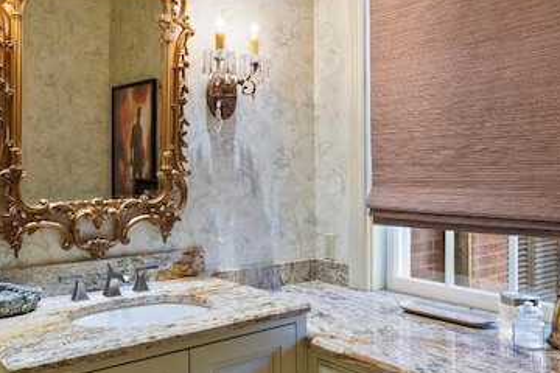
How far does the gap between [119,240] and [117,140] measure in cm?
32

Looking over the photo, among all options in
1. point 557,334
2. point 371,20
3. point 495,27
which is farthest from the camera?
point 371,20

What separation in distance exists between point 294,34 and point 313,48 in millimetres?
113

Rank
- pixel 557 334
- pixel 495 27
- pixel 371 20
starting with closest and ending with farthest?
pixel 557 334, pixel 495 27, pixel 371 20

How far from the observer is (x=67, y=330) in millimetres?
1342

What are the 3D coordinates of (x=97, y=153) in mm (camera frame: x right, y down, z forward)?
(-585, -108, 1748)

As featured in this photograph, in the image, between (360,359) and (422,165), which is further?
(422,165)

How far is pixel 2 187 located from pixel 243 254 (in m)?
0.90

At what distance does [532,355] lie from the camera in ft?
4.71

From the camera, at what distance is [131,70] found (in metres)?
1.80

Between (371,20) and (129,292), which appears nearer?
(129,292)

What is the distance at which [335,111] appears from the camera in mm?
2260

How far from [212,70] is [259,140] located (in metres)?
0.34

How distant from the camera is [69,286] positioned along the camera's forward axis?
1.69 meters

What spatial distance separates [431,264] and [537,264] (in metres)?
0.39

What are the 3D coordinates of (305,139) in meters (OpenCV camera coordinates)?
(0.11, -0.20, 2.31)

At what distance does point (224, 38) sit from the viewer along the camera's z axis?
79.3 inches

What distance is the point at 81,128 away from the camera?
1.71 m

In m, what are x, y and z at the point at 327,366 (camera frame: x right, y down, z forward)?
(0.13, 0.51, 1.58)

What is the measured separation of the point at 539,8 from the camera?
1.61 meters

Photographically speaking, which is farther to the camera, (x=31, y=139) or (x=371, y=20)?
(x=371, y=20)

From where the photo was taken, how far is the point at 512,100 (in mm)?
1676

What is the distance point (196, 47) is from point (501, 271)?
4.30ft
